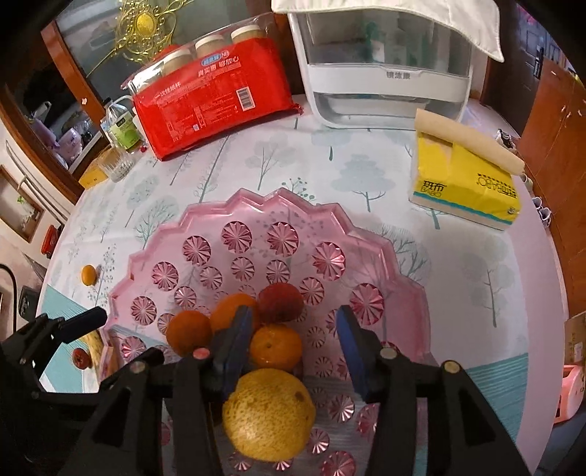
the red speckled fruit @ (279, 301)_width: 34 mm
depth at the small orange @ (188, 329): 161 mm
